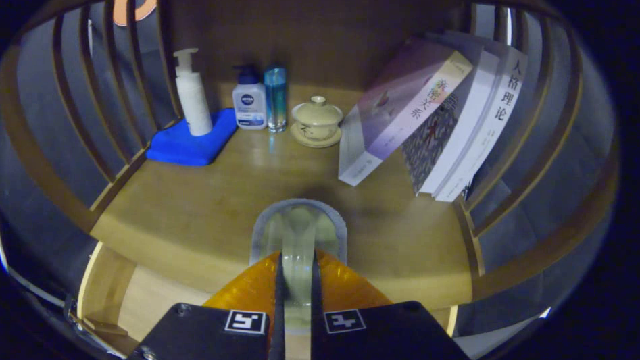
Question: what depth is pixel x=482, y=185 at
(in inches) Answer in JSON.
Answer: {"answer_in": 9.0}

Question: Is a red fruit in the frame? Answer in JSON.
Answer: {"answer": false}

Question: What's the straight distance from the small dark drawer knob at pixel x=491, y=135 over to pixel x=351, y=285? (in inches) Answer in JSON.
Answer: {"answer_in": null}

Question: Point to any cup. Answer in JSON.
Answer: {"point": [317, 121]}

